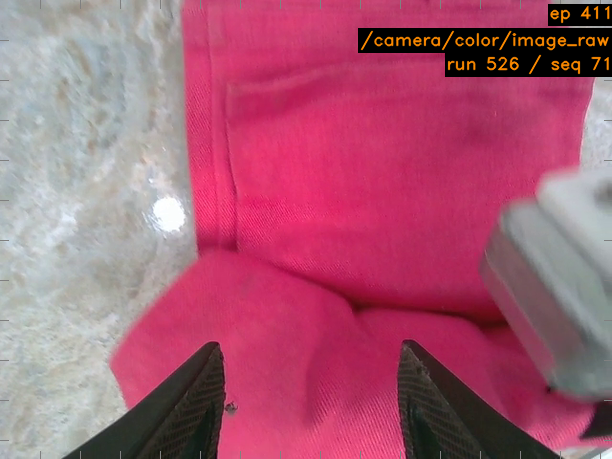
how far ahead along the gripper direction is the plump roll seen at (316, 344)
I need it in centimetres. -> 5.8 cm.
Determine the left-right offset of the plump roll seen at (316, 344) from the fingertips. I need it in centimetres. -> Right 0.3 cm.
